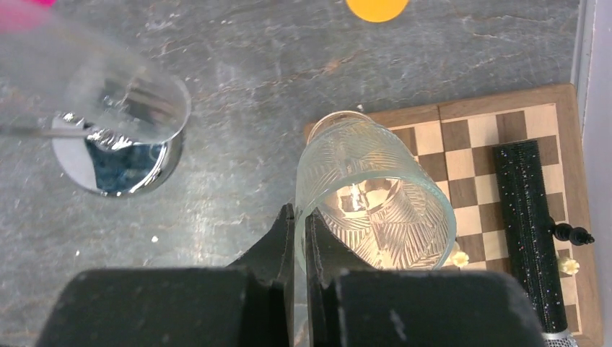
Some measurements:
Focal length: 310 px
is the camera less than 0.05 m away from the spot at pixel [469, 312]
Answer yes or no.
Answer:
yes
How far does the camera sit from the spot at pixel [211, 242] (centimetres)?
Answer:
~36.9 cm
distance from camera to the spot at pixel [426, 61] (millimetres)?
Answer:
~350 mm
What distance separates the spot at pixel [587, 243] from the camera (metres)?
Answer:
~0.272 m
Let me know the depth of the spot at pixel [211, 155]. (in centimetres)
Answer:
~36.4 cm
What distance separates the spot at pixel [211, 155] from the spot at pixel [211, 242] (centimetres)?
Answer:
~10.2 cm
